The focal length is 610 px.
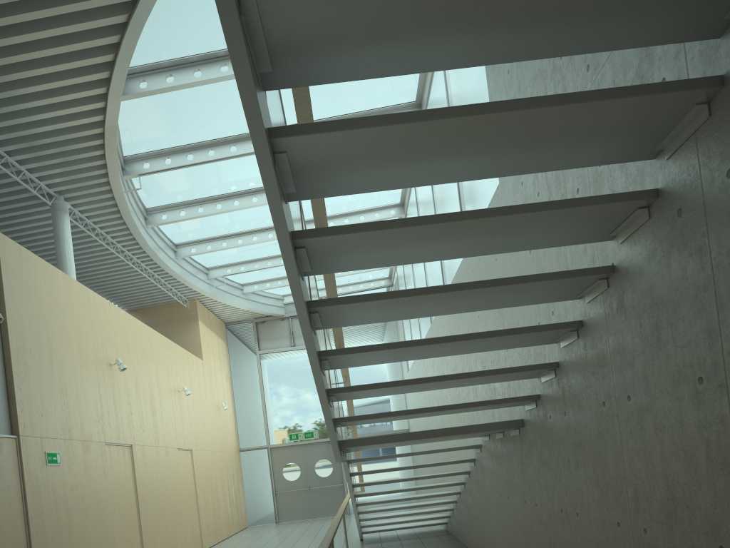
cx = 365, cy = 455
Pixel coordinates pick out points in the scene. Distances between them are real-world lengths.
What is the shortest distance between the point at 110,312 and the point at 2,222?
1795 millimetres

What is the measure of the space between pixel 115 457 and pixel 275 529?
23.1 ft

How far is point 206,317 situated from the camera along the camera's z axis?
14598mm

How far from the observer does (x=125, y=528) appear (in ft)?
27.6

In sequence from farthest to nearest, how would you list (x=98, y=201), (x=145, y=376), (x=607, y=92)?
(x=145, y=376) → (x=98, y=201) → (x=607, y=92)

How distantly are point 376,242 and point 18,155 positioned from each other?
246 inches

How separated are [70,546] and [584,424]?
225 inches

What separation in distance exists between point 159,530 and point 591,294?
8.09 metres

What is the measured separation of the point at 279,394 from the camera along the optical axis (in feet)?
55.0

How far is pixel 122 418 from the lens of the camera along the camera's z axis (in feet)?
28.5

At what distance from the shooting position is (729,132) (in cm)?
200

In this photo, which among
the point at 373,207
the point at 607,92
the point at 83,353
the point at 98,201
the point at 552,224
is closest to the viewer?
the point at 607,92

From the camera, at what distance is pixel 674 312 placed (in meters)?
2.46

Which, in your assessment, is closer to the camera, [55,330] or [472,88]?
[472,88]

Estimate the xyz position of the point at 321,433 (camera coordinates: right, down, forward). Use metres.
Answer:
(-1.19, -0.61, 16.76)

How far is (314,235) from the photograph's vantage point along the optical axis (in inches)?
97.5

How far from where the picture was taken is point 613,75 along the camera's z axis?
274cm

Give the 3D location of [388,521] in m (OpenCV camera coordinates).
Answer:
(0.41, 1.13, 10.30)

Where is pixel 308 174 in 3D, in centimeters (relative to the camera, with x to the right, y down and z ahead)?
(-21, -105, 226)

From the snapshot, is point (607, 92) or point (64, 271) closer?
point (607, 92)

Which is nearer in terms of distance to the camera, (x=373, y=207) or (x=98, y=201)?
(x=98, y=201)

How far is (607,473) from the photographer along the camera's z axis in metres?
3.35

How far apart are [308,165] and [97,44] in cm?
461
